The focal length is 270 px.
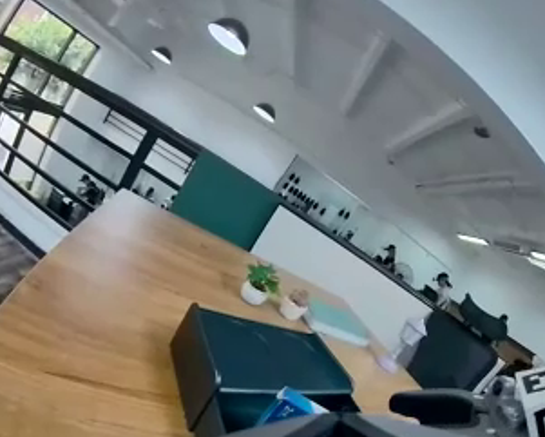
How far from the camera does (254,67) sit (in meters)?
5.637

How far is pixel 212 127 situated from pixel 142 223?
603.4cm

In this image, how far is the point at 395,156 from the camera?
5.595 metres

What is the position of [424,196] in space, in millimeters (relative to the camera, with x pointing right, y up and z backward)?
(3493, 622, -5799)

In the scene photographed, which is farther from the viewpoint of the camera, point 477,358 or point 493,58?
point 493,58

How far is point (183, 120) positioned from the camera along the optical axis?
6.266 metres

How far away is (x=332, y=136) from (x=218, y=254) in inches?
222.65

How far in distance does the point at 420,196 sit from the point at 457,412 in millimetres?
6525

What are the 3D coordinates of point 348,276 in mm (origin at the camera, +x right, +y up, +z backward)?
(360, -274, -1249)

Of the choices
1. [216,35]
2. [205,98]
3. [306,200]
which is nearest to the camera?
[216,35]

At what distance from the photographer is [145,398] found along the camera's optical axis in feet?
0.839

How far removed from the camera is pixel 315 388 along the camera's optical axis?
317 millimetres

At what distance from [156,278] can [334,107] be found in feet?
19.379

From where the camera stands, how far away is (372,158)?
603.2cm

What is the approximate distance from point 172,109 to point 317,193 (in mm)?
3933

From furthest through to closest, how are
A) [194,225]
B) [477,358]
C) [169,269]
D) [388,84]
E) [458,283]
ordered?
[458,283] > [388,84] > [477,358] > [194,225] > [169,269]

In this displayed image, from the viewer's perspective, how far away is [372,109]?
4.793 m

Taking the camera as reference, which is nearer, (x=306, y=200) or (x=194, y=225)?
(x=194, y=225)

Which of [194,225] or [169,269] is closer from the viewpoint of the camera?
[169,269]

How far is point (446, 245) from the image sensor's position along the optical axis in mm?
5559

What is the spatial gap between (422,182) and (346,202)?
1.964 metres

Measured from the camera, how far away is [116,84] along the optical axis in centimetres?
606.2

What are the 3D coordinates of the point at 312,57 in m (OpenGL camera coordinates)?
(0.576, 2.792, -4.516)
